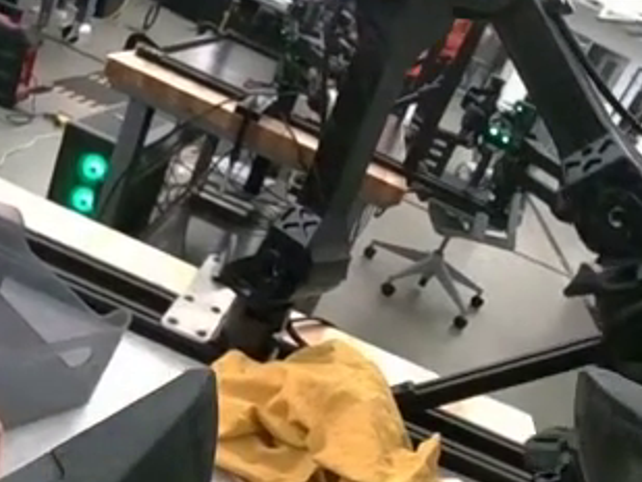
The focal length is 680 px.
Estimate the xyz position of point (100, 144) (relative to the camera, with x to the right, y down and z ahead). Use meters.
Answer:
(-0.679, -0.295, 2.126)

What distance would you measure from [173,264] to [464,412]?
379 millimetres

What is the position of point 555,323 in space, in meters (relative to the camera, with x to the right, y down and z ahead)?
(1.294, 0.454, 3.640)

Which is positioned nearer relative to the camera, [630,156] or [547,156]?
[630,156]

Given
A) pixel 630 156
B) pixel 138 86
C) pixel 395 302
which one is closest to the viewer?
pixel 630 156

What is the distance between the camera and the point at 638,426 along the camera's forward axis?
0.084 m

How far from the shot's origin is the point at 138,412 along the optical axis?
0.281ft

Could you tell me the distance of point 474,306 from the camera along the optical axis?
3382 mm

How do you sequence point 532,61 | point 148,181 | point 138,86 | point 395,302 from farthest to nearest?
point 395,302
point 148,181
point 138,86
point 532,61

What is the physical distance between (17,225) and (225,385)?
233 mm

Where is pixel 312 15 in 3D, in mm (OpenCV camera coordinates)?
(-20, -596, 1831)

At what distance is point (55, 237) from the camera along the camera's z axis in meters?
0.747

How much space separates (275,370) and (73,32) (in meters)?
4.805

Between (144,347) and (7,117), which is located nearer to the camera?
(144,347)

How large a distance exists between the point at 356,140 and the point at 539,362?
0.868 ft

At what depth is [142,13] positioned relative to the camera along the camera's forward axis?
5.125 m

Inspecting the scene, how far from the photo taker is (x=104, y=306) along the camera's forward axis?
2.125ft

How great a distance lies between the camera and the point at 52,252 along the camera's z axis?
2.306 feet

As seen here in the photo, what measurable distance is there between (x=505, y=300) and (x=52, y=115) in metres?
2.623

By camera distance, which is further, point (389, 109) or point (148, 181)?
point (148, 181)

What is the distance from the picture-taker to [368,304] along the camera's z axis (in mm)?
2951

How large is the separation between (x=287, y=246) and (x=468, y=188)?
1382 mm

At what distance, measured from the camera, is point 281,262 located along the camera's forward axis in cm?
62.4
